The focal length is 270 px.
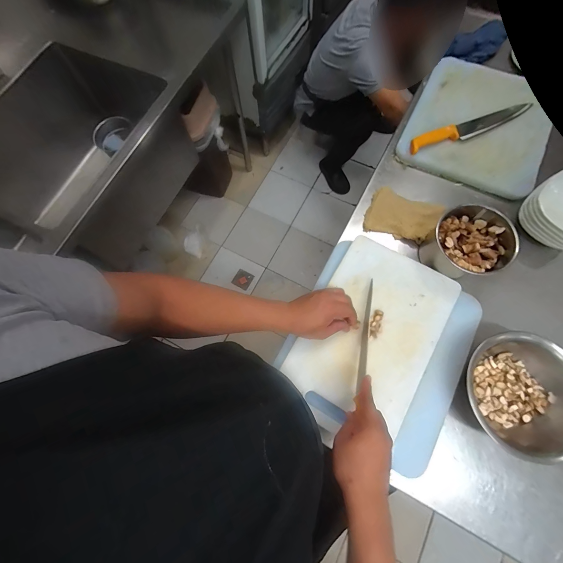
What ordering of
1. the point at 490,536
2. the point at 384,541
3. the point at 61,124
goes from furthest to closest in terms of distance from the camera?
the point at 61,124
the point at 490,536
the point at 384,541

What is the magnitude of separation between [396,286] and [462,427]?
30.9 cm

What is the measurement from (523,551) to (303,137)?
75.87 inches

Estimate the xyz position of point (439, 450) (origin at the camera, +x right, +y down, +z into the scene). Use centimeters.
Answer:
(31.3, 33.5, 53.5)

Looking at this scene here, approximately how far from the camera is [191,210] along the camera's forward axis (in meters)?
1.645

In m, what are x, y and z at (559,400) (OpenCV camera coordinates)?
(0.527, 0.225, 0.513)

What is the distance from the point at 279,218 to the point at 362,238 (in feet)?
3.852

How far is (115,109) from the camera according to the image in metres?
1.092

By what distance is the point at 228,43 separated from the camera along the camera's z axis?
3.592 ft

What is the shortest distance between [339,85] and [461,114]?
702mm

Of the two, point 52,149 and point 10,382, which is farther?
point 52,149

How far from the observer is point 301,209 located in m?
1.768

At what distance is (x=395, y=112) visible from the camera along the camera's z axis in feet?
3.292

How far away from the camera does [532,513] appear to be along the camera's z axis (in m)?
0.501

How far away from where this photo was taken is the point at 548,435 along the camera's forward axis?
469 mm

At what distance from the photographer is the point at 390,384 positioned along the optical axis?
0.539 meters

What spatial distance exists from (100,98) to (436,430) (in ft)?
4.930

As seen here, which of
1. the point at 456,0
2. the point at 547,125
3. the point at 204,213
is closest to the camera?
the point at 547,125

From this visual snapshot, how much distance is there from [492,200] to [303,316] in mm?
580

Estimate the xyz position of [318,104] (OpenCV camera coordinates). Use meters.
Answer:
(0.183, -0.867, 1.328)

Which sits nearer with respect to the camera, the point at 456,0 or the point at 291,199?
the point at 456,0

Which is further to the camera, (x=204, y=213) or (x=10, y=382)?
(x=204, y=213)

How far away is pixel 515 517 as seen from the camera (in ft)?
1.641
